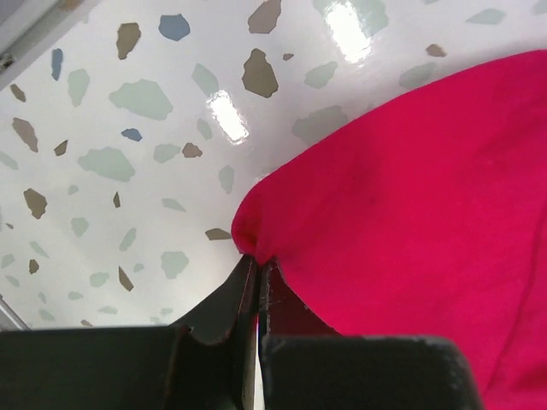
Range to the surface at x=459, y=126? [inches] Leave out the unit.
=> 6.0
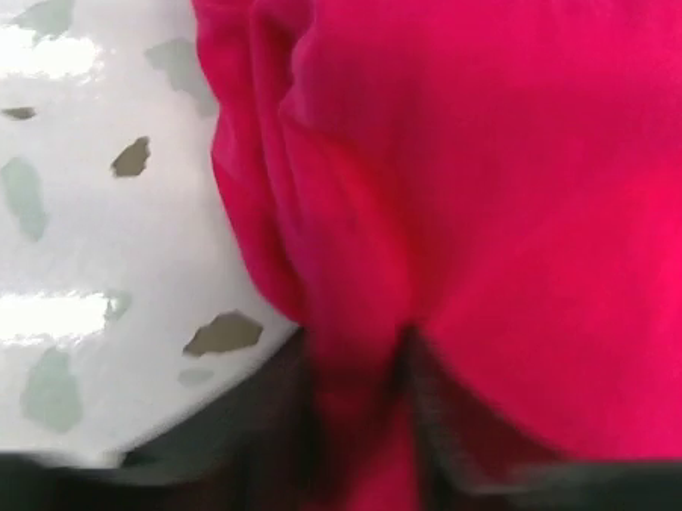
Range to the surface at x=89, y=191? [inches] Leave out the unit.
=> 5.3
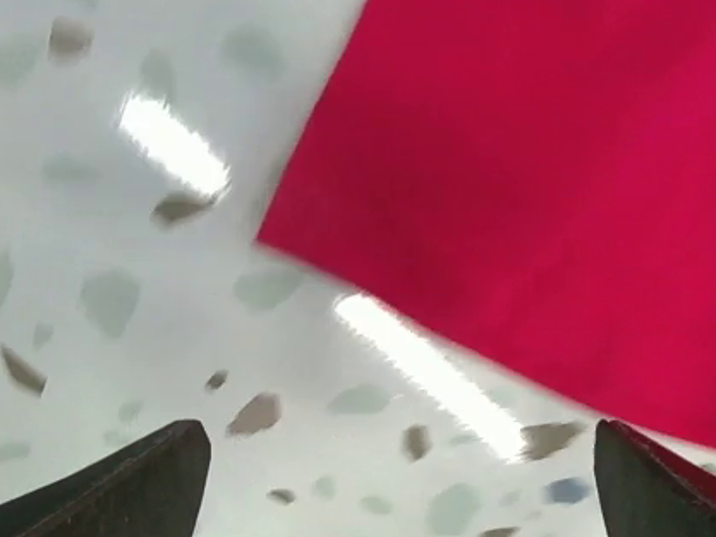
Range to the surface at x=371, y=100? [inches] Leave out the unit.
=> 7.8
